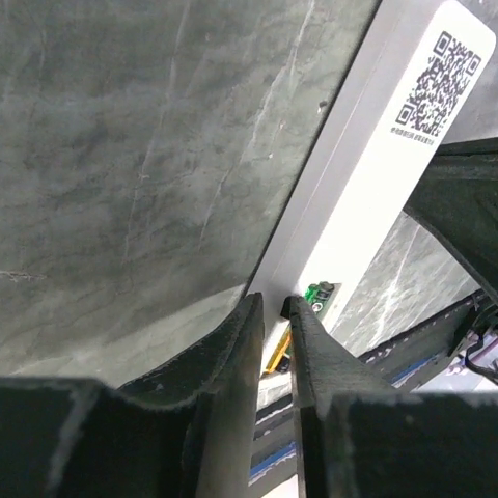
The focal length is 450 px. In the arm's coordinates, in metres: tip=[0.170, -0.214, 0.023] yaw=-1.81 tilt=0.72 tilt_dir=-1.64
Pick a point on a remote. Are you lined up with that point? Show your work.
Remote: pixel (394, 135)
Where the gripper would land if lowered vertically: (251, 281)
Error right in the image ≈ 0.039 m
Error up in the image ≈ 0.053 m
Image right, in the arm's axes = (cos(yaw), sin(yaw)) = (cos(-1.81), sin(-1.81)) = (-0.237, -0.972)
Image up, in the arm's axes = (-sin(yaw), cos(yaw)) = (0.972, -0.237)
Move = error right · image right + error up · image up = 0.039 · (-0.237, -0.972) + 0.053 · (0.972, -0.237) = (0.042, -0.050) m
New position = tip + move = (0.170, -0.214) + (0.042, -0.050) = (0.212, -0.264) m
Distance to move = √(0.042² + (-0.050)²) = 0.065 m
Lined up (within 0.02 m)? 0.065 ≥ 0.02, so no
